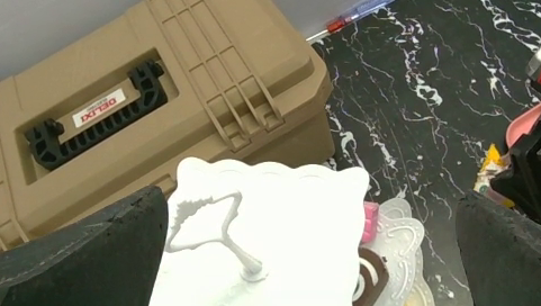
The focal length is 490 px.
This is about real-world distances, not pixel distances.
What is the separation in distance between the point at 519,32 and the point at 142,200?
670 mm

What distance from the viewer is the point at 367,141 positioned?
0.643 meters

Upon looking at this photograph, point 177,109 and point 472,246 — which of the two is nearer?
point 472,246

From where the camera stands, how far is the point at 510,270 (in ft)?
0.341

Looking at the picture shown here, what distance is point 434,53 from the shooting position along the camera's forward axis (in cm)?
67.5

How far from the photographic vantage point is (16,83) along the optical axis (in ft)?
1.831

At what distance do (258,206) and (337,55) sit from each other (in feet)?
1.419

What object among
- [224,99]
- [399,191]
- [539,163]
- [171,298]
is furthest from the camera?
[399,191]

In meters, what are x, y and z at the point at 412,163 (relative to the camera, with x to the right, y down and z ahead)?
(0.182, 0.014, 0.610)

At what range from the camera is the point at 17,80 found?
0.561 m

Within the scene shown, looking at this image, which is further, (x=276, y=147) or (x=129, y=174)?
(x=276, y=147)

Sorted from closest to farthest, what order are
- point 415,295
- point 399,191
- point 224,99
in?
point 224,99 → point 415,295 → point 399,191

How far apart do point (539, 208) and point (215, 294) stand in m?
0.276

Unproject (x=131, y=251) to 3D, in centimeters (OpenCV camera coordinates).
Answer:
(-3.4, 2.4, 12.5)

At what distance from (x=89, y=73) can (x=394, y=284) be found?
377 millimetres

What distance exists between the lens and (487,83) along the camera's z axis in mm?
628

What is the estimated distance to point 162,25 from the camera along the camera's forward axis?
53.5cm

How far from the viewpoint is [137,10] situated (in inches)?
22.07

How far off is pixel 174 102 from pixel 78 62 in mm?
144

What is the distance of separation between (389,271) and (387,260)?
0.014 metres

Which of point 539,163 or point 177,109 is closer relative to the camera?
point 539,163

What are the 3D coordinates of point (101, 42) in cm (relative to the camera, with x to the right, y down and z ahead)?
(-18.5, -12.3, 55.2)

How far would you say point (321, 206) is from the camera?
33.5 centimetres
